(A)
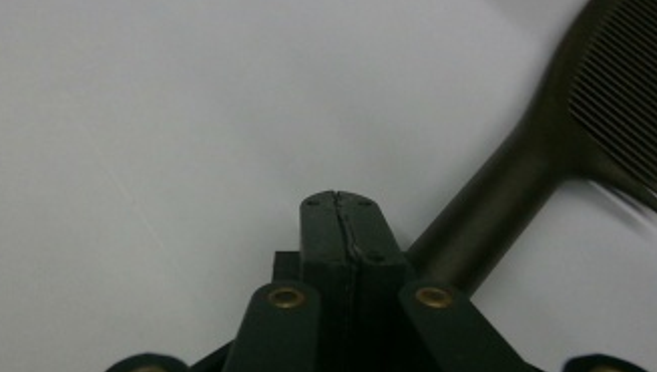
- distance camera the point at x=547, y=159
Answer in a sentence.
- In this image, the depth of the point at x=547, y=159 is roughly 0.127 metres.
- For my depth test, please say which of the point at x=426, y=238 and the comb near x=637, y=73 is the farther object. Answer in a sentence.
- Between the point at x=426, y=238 and the comb near x=637, y=73, the greater distance from the camera belongs to the comb near x=637, y=73.
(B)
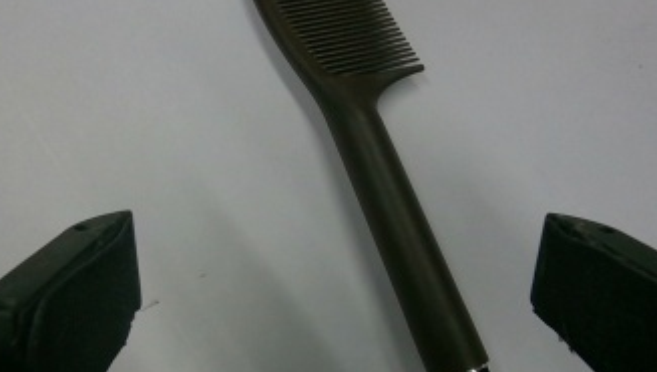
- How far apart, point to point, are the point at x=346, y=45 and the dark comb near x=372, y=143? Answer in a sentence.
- In the real scene, the point at x=346, y=45 and the dark comb near x=372, y=143 are separated by 0.045 metres, point to point.
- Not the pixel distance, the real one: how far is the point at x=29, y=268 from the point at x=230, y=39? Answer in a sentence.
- The point at x=29, y=268 and the point at x=230, y=39 sit about 0.134 metres from each other.
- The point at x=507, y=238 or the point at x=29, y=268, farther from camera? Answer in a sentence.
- As for the point at x=507, y=238 and the point at x=29, y=268, the farther away is the point at x=507, y=238.
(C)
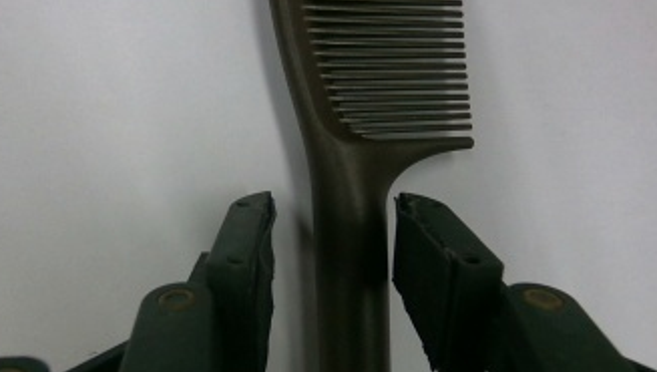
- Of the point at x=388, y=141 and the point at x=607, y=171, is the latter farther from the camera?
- Yes
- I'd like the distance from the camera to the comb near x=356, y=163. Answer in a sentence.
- Along the camera's viewing axis, the comb near x=356, y=163 is 0.092 metres out.
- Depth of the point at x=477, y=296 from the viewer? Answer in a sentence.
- The estimated depth of the point at x=477, y=296 from the camera is 0.070 metres.
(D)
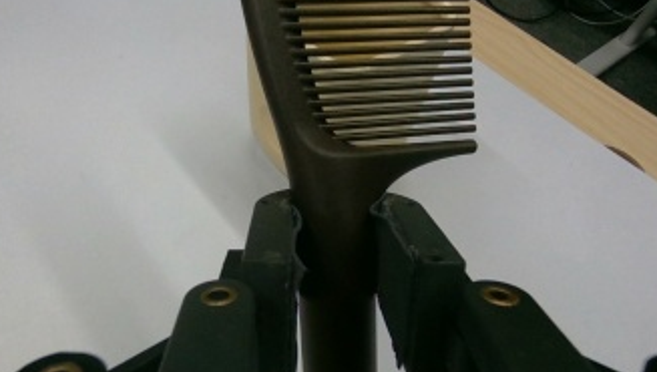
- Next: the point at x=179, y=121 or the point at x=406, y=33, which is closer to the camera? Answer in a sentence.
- Of the point at x=179, y=121 and the point at x=406, y=33, nearest the camera position is the point at x=406, y=33.
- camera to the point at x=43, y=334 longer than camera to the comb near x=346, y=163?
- Yes
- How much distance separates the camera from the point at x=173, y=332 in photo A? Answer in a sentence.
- The point at x=173, y=332 in photo A appears at a camera distance of 0.111 metres.
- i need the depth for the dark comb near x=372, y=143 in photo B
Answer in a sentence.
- The z-distance from the camera to the dark comb near x=372, y=143 in photo B is 0.152 metres.
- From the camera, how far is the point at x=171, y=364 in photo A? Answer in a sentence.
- The camera's distance to the point at x=171, y=364 in photo A comes out to 0.056 metres.
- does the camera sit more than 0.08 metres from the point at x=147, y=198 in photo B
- Yes
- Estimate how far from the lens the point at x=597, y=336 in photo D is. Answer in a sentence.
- From the lens, the point at x=597, y=336 in photo D is about 0.246 metres away.
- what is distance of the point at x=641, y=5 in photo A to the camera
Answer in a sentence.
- The image puts the point at x=641, y=5 in photo A at a depth of 0.155 metres.
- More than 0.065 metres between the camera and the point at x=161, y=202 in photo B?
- Yes
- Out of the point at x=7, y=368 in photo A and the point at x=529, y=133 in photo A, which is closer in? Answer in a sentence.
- In the depth comparison of the point at x=7, y=368 in photo A and the point at x=529, y=133 in photo A, the closer one is the point at x=7, y=368 in photo A.
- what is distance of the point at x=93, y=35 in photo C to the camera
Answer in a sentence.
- Measured from the camera, the point at x=93, y=35 in photo C is 0.099 metres away.
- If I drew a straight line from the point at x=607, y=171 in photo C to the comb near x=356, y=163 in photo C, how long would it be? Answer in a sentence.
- Between the point at x=607, y=171 in photo C and the comb near x=356, y=163 in photo C, the distance is 0.091 metres.
